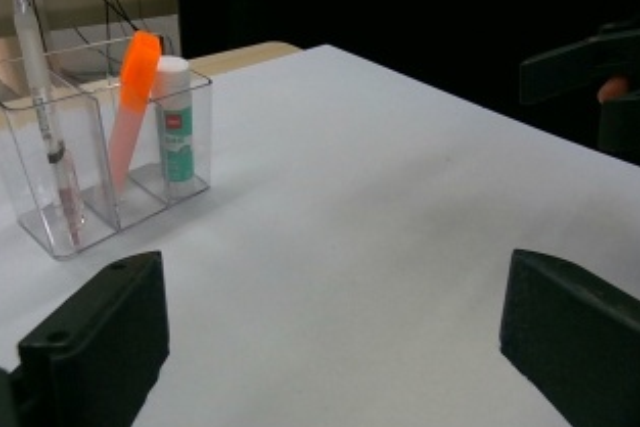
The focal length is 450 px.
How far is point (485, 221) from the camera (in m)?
0.369
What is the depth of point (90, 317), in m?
0.071
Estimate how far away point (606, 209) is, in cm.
40.7
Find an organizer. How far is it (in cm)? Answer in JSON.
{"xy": [70, 217], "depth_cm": 26.4}
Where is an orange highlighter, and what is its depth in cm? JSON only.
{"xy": [142, 56], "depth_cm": 25.7}
